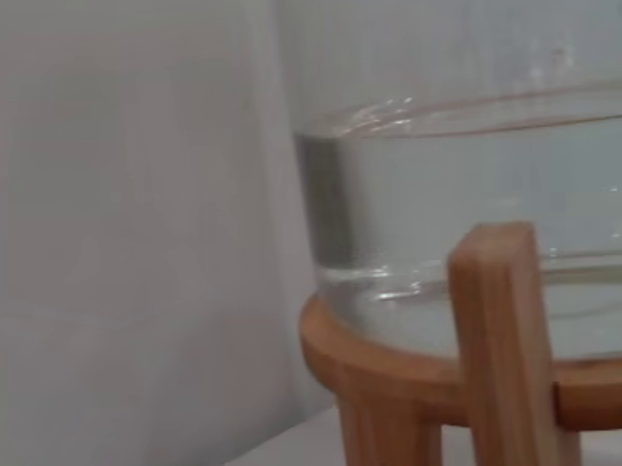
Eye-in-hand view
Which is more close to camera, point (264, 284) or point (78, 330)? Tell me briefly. That's point (78, 330).
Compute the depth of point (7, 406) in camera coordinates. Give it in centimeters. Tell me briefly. That's 40.2 centimeters.
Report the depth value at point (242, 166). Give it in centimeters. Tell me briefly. Looks like 48.4 centimeters.
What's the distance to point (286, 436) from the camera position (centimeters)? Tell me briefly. I'd estimate 50.0 centimeters.
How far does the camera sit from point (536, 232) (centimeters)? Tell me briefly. Point (536, 232) sits about 26.7 centimeters away.
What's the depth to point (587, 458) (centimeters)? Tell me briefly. Roughly 44.6 centimeters.
